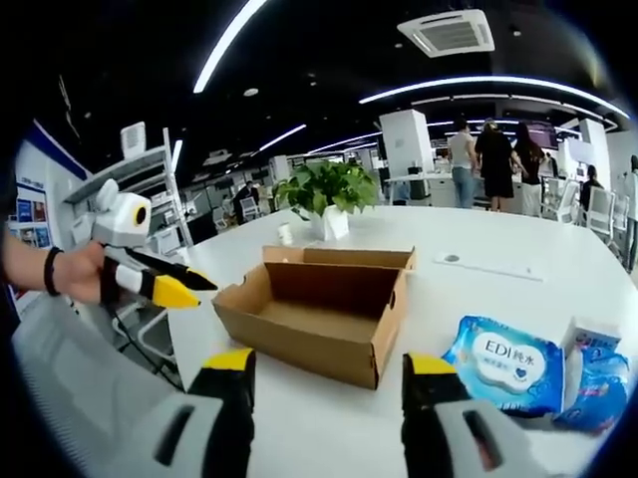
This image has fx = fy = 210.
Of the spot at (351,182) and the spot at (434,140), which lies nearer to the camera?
spot at (351,182)
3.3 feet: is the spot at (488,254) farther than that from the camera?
no
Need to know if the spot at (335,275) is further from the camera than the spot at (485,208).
no
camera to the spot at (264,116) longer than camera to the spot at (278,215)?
yes
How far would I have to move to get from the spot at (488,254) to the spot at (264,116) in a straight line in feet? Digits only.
15.6
